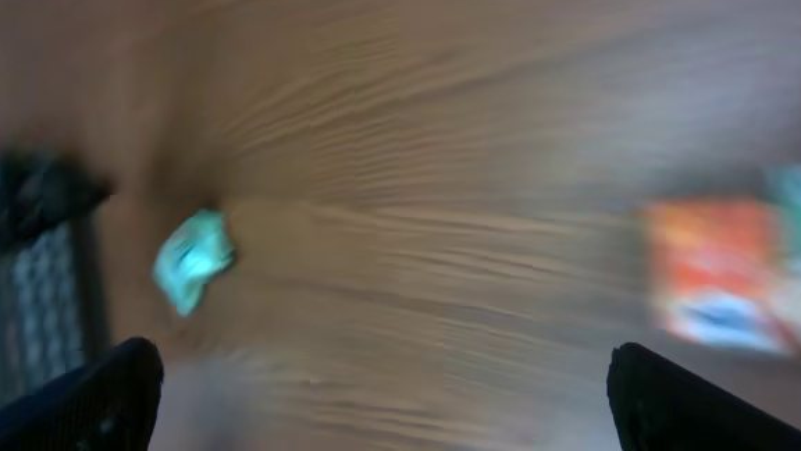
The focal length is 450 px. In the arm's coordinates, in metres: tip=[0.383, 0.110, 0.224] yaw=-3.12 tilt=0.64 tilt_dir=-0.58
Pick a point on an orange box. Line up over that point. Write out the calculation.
Orange box: at (712, 270)
Spot straight below the gripper: (584, 227)
Offset right in the picture ~ 0.069 m
Offset up in the picture ~ -0.014 m
Picture right, in the arm's axes = (cos(yaw), sin(yaw)) = (cos(-3.12), sin(-3.12)) = (-1.000, -0.022)
Picture up, in the arm's axes = (-sin(yaw), cos(yaw)) = (0.022, -1.000)
Move = offset right * picture right + offset up * picture up = 0.069 * (-1.000, -0.022) + (-0.014) * (0.022, -1.000) = (-0.069, 0.012) m
Goal = tip + move = (0.383, 0.110) + (-0.069, 0.012) = (0.314, 0.122) m
Distance to move = sqrt((-0.069)**2 + 0.012**2) = 0.070 m
Lined up already (within 0.02 m)? 0.070 >= 0.02, so no
